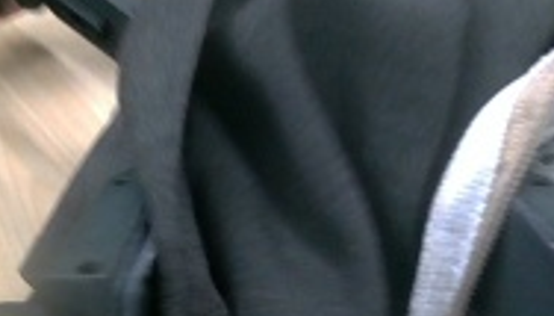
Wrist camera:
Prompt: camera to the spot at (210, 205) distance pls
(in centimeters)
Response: 9.7 cm.

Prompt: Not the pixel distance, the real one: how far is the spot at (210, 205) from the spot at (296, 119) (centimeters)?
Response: 1.9 cm.

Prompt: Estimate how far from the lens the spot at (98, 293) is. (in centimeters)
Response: 7.0 cm.

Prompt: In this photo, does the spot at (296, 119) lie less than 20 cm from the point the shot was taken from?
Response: Yes.

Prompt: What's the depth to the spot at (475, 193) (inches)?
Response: 3.5 in.

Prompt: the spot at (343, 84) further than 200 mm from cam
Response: No.

